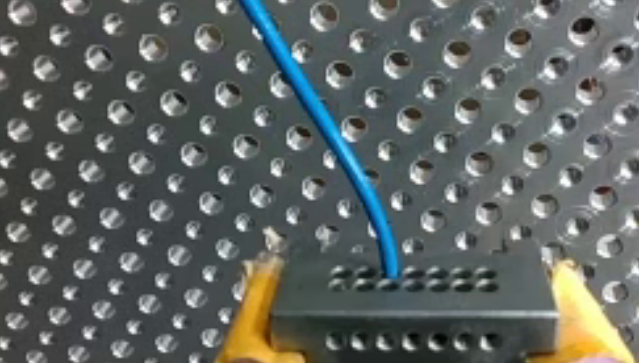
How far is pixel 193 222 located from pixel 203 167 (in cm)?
2.5

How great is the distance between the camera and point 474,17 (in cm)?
24.8

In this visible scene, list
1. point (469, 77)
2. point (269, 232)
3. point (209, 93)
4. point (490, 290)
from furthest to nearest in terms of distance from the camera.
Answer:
point (269, 232)
point (209, 93)
point (469, 77)
point (490, 290)

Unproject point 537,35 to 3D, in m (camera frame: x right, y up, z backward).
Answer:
(0.069, 0.046, -0.246)

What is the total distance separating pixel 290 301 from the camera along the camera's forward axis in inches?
4.57

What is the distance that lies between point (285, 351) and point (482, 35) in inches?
6.36

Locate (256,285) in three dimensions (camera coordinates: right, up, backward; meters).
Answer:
(-0.010, -0.017, -0.130)

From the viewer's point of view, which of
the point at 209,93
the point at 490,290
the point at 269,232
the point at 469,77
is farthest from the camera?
the point at 269,232

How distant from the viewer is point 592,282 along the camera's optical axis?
28.3 centimetres

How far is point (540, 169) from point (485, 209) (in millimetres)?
27

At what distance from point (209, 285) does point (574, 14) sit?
0.171 metres

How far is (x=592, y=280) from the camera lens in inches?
11.13

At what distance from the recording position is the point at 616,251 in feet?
0.911

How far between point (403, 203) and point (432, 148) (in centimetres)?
2.6

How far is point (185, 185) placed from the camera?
300 mm

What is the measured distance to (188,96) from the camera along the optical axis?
0.919 feet

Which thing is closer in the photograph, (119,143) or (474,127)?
(474,127)

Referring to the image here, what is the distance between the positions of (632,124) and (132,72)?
0.170 metres

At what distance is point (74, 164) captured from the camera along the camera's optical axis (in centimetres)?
30.2

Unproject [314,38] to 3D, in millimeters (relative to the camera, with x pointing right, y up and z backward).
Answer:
(-2, 47, -261)

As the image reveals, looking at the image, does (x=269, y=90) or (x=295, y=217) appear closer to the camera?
(x=269, y=90)

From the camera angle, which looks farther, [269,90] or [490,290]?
[269,90]

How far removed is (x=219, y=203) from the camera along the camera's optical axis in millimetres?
301
